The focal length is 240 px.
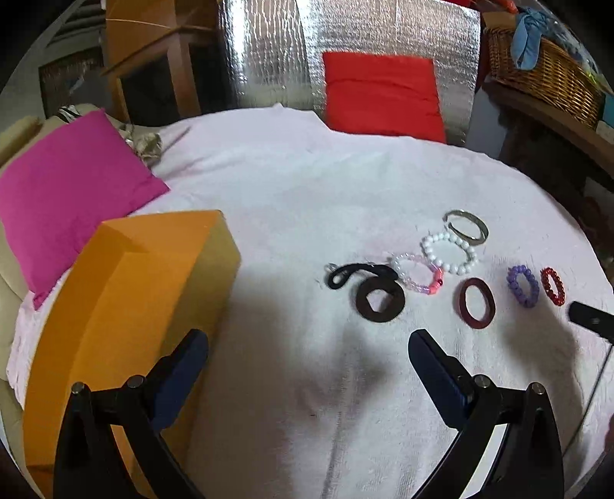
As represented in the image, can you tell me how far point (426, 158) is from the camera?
0.411 meters

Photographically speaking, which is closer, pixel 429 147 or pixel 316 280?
pixel 316 280

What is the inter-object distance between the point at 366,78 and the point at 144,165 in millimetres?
704

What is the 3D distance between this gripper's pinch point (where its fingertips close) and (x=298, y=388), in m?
0.061

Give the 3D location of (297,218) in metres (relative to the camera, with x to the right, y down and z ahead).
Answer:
(-0.011, -0.054, 0.283)

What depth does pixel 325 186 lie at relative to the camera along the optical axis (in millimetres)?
334

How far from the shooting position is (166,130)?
0.491 meters

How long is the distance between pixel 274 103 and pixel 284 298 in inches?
35.58

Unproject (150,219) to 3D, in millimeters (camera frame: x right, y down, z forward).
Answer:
(-164, -46, 205)

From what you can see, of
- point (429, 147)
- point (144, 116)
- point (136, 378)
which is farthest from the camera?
point (144, 116)

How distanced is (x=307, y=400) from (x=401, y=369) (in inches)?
2.89

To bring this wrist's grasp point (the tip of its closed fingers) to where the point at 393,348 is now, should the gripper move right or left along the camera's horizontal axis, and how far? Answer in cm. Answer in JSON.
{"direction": "right", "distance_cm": 6.8}

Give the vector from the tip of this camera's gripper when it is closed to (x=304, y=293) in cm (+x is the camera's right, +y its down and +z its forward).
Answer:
(-0.2, -0.7, 8.1)

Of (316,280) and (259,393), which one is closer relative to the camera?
(259,393)

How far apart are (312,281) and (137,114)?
3.331ft

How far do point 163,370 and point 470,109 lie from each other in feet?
3.687

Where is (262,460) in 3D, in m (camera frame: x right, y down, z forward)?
(-0.030, 0.134, 0.116)

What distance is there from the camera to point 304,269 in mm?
230

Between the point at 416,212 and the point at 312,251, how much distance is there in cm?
15.0

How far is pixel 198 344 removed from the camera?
0.093 meters

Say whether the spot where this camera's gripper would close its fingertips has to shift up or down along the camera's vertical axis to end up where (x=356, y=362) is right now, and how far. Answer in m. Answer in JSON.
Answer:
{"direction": "down", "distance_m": 0.040}

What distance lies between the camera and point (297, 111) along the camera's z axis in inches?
20.08

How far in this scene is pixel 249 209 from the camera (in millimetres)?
309

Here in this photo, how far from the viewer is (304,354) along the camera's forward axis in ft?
0.565

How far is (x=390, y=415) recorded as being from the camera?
0.132 meters

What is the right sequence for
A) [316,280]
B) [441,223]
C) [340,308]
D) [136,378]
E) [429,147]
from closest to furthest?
[136,378]
[340,308]
[316,280]
[441,223]
[429,147]

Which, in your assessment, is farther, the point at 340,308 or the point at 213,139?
the point at 213,139
